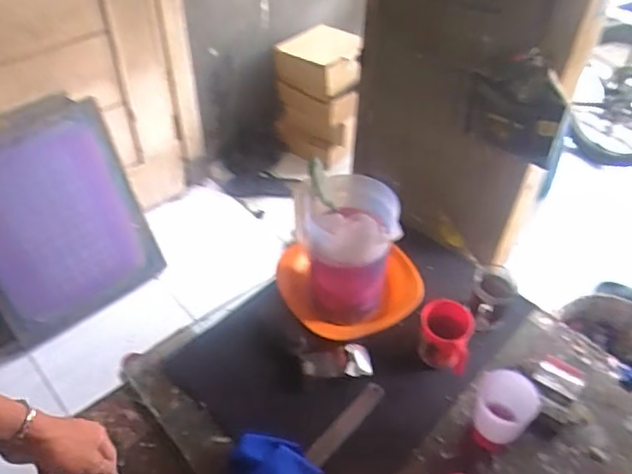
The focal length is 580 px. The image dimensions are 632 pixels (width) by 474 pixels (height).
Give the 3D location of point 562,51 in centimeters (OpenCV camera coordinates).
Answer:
(31.9, -24.0, 73.1)

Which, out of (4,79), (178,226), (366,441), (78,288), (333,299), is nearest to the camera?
(366,441)

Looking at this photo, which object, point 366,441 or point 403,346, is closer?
point 366,441

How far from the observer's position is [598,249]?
2.18m

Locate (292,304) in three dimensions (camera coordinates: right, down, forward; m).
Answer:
(-0.039, 0.110, 0.952)

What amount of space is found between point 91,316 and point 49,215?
0.33 metres

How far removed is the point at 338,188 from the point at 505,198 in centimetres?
30.1

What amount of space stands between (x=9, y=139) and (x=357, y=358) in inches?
48.18

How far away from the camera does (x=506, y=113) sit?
798mm

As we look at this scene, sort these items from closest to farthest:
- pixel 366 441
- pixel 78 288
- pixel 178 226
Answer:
pixel 366 441 < pixel 78 288 < pixel 178 226

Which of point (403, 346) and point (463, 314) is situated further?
point (403, 346)

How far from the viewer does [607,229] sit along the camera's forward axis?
2123mm

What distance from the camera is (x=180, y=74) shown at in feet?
6.69

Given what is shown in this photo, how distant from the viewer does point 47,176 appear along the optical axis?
164.8 centimetres

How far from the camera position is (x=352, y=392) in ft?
2.78

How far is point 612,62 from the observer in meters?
1.99

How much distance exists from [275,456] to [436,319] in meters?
0.30

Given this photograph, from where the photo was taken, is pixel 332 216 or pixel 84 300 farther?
pixel 84 300

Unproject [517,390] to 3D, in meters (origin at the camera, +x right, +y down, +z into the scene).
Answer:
(0.268, 0.204, 0.753)

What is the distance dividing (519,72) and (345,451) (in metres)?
0.57

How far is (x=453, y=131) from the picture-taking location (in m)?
0.94

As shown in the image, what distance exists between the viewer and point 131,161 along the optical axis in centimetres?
188.7

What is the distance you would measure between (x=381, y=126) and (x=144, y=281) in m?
1.07
